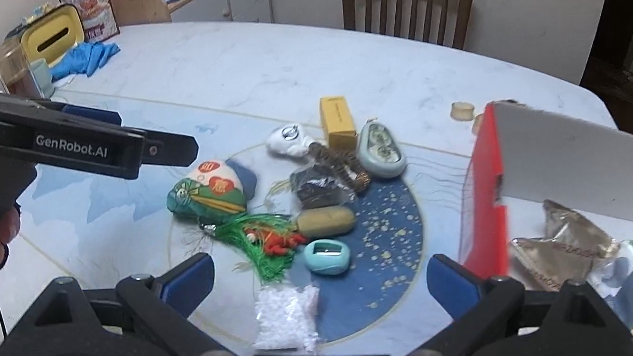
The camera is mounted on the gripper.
(1) I'd like to know the width of the yellow box at [338, 122]. Reply in plain English.
Solution: Roughly 36 mm.
(2) The pale green oval case at [380, 151] and the tan capsule at [326, 222]: which is further from the camera? Reply in plain English.
Solution: The pale green oval case is further.
(3) how far apart the green tassel at [264, 241] and the foil packet at [563, 246]
Reply in plain English.
Solution: Around 262 mm.
(4) i need the depth for the green embroidered pouch at [209, 193]
Reply in plain English.
Solution: About 318 mm.
(5) Please report the distance between the lens and the green tassel at [264, 241]. Reply in plain English.
Solution: Approximately 304 mm.
